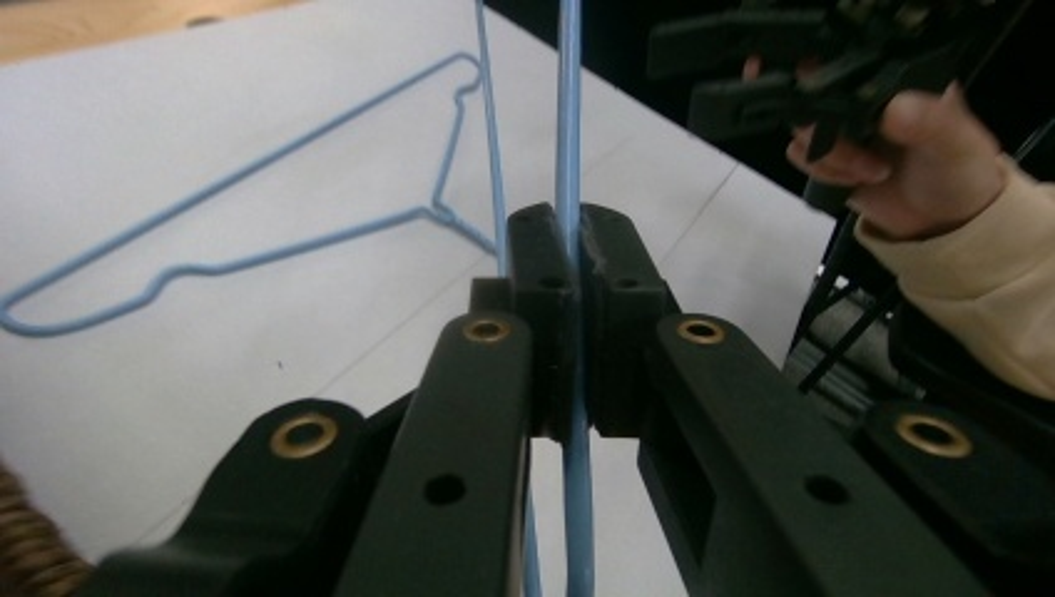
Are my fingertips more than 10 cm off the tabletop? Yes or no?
Yes.
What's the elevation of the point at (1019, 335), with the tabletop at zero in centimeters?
9.4
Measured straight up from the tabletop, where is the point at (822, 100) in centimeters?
17.0
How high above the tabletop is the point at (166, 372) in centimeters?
0.0
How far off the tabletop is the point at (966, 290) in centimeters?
9.9
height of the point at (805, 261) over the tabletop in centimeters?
0.0
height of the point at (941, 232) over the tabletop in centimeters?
12.0
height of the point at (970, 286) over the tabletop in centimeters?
10.3
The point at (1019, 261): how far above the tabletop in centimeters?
12.6
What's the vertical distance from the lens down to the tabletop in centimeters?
25.1
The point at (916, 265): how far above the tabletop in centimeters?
9.8
